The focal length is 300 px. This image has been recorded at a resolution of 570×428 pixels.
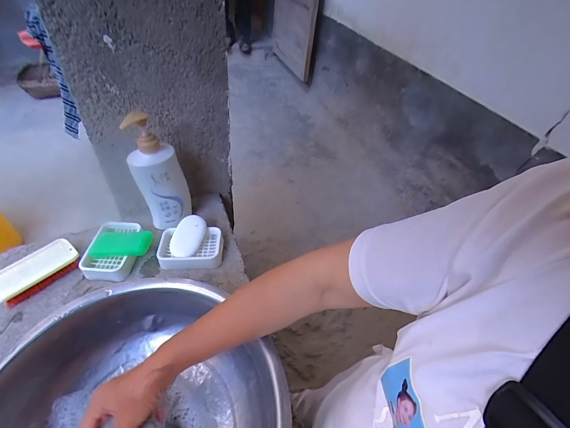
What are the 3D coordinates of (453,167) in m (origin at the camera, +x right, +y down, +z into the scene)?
(0.799, -0.221, 1.399)

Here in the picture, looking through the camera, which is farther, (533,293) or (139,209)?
(139,209)

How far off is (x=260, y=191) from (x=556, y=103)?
4.069 feet

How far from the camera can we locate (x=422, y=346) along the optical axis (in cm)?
20.6

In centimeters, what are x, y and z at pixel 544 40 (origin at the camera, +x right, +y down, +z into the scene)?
(84.6, -56.6, 96.5)

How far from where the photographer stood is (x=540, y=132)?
3.624ft

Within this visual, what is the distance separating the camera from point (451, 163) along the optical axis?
1.40 meters

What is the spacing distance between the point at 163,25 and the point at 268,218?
106.2cm

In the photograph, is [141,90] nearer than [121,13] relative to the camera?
No

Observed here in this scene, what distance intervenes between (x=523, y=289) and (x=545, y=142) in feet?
4.24

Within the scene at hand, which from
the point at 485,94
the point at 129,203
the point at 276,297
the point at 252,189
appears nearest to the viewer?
the point at 276,297

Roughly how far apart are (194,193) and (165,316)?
0.30 m

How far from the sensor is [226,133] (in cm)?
63.5

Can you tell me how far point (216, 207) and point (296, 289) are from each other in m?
0.41

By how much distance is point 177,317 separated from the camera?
465mm

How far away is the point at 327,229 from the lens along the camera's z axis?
1.47 m

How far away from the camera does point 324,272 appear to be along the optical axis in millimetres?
324

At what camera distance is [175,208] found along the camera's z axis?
1.992 ft

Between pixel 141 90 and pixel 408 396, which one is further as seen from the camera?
pixel 141 90

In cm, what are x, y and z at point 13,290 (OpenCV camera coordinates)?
(-46.2, 13.0, 50.4)

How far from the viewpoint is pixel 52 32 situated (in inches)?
16.65

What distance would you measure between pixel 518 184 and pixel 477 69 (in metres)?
1.19

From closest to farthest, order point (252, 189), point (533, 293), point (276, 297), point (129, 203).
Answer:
point (533, 293)
point (276, 297)
point (129, 203)
point (252, 189)
